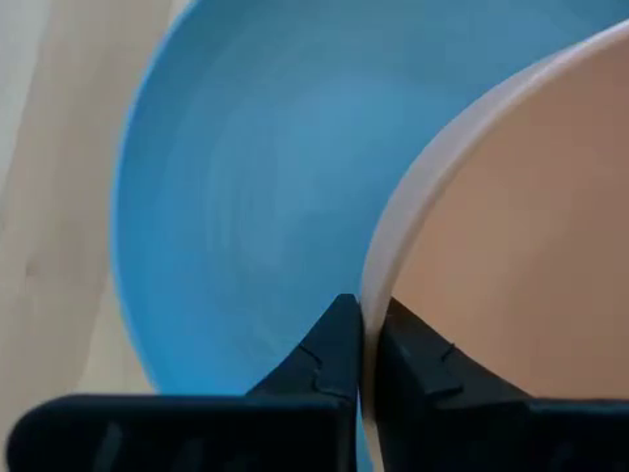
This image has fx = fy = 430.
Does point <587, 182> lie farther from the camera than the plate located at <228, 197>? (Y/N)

N.

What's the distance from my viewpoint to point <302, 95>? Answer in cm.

18.6 centimeters.

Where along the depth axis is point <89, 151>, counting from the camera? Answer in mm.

182 millimeters.

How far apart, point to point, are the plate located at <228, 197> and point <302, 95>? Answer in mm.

55 millimeters.

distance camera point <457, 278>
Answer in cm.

11.4 centimeters.

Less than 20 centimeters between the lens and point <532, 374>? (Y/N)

Y.

